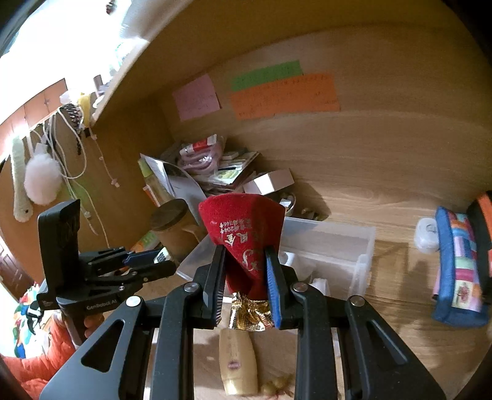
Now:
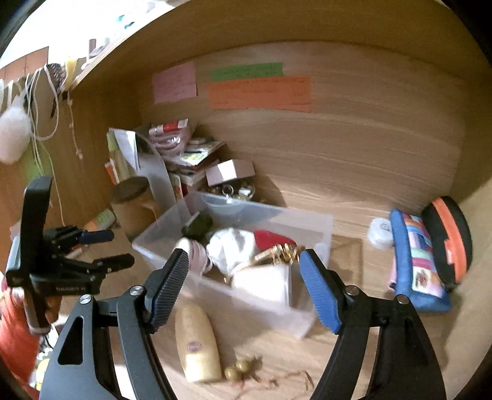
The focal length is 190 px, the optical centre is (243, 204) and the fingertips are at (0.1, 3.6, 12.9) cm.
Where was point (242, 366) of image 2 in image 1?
[277, 383]
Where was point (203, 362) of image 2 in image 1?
[241, 379]
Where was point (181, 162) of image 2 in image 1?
[216, 181]
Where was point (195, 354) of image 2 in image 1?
[235, 371]
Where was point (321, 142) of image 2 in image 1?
[356, 142]
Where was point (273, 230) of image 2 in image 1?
[315, 244]
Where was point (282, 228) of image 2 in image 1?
[324, 241]
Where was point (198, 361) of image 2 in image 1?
[238, 378]
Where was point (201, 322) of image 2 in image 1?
[243, 342]
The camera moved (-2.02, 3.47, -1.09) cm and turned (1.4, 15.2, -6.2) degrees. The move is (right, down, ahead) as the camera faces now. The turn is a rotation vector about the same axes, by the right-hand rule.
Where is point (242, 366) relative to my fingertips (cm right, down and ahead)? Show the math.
Match in image 1: (277, 383)
Lens distortion: too large to triangulate
Depth: about 15.8 cm
Right of the camera: about -0.1 cm
Down from the camera: about 18.5 cm
From the fingertips = (right, down, depth) - fingertips = (-0.1, 18.5, 15.8) - (0.1, 3.6, 12.9) = (-0.2, 14.9, 2.9) cm
Between the fingers? no
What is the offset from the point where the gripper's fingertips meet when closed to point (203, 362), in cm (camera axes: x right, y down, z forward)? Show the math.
Match in image 1: (241, 379)
Lens distortion: too large to triangulate
Depth: about 14.9 cm
Right of the camera: about -4.3 cm
Down from the camera: about 17.1 cm
From the fingertips = (right, down, depth) - fingertips = (-4.3, 17.1, 14.9) - (0.1, 3.6, 12.9) = (-4.4, 13.5, 2.0) cm
Between the fingers? no
